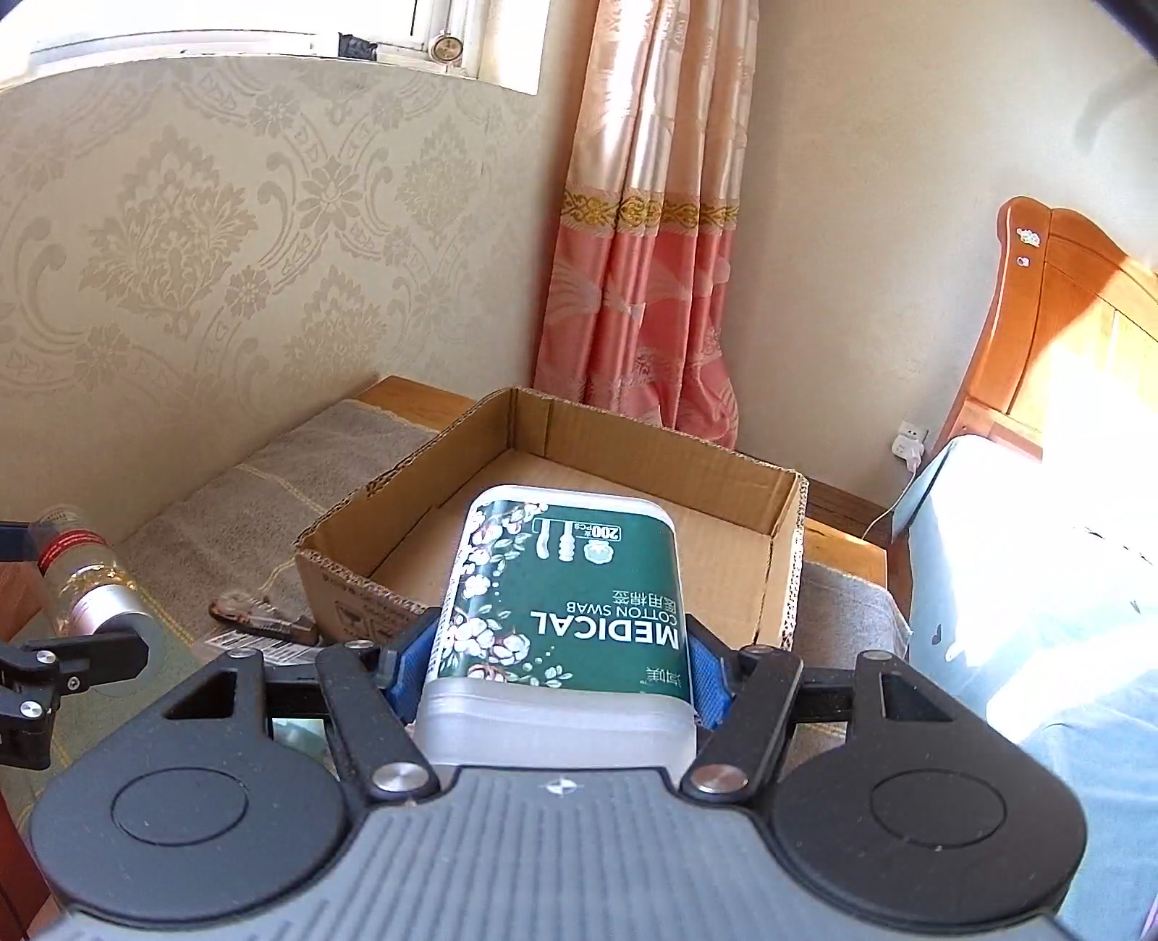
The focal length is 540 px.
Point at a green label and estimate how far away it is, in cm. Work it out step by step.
Location: (564, 596)
Opposite edges: (456, 588), (681, 609)
Apparent size = √((681 - 456)² + (609 - 588)²) = 226 px
Actual size ≈ 5.0 cm
Distance from the camera = focal length × actual size / apparent size = 540 × 5.0 / 226 = 11.9 cm
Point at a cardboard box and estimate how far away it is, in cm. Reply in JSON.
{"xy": [375, 560], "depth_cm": 34.3}
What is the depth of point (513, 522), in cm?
12.8
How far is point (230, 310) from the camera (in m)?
0.378
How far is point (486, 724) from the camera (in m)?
0.093
